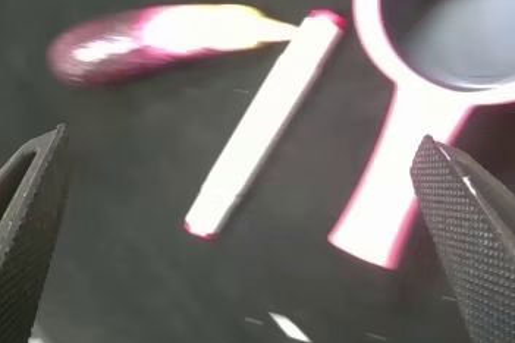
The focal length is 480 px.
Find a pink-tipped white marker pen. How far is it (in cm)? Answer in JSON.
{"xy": [300, 63], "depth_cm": 26.2}
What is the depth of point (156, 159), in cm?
32.9
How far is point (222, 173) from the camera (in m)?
0.295
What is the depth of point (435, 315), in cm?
24.0
